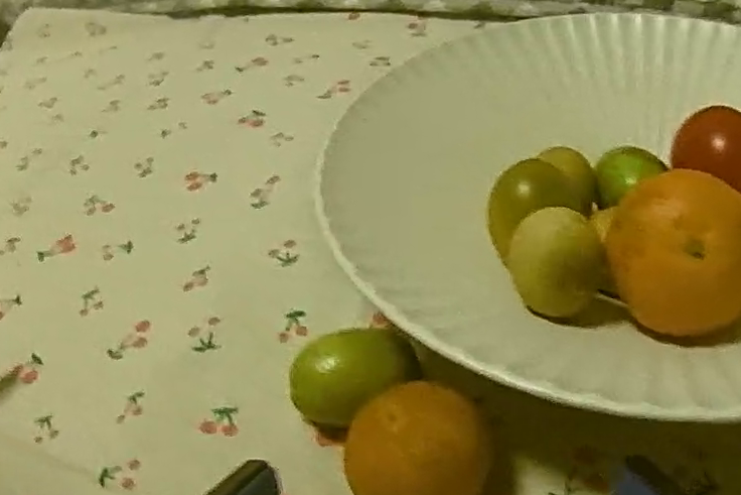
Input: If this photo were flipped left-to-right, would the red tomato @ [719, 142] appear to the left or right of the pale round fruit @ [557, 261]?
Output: Left.
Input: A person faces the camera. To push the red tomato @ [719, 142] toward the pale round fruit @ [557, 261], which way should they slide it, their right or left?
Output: Right.
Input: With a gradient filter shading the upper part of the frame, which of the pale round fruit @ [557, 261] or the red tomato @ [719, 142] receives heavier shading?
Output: The red tomato.
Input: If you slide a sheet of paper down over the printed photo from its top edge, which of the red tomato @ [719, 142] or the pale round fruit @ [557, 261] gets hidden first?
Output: The red tomato.
